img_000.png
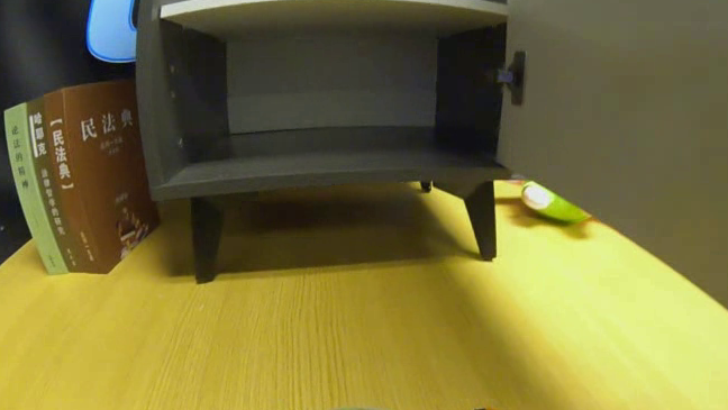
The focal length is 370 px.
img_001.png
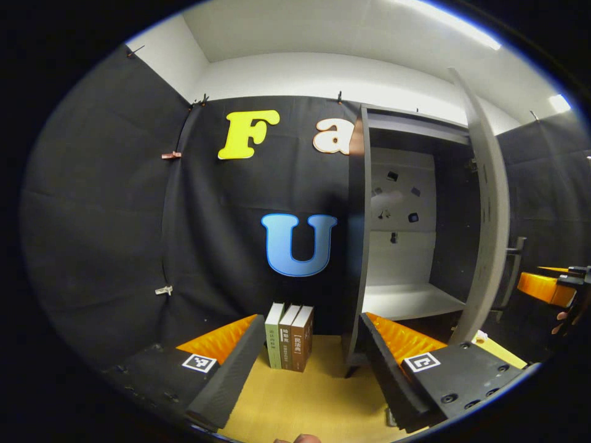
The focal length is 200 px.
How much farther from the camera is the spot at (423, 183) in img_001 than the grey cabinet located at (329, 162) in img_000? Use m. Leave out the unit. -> 0.329
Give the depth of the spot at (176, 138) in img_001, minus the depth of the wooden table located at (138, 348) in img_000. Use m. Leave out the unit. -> 0.521
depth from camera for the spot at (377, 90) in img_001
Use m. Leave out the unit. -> 0.887
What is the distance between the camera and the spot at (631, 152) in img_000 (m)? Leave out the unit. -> 0.188
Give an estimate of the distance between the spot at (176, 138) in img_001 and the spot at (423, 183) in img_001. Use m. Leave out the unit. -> 1.191
